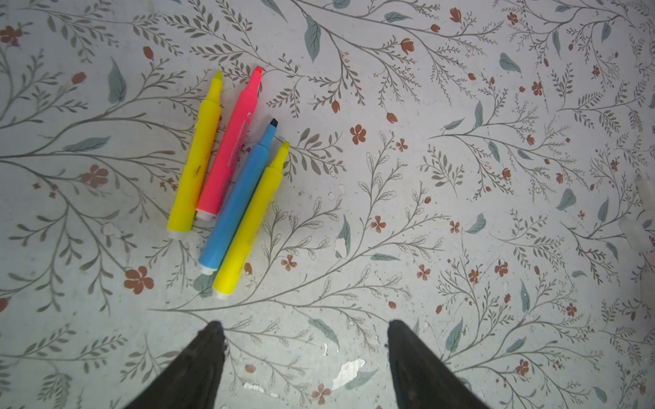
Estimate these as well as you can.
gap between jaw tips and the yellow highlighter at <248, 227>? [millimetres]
About 96 millimetres straight-line.
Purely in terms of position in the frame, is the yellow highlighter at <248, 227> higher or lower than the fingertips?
The yellow highlighter at <248, 227> is higher in the frame.
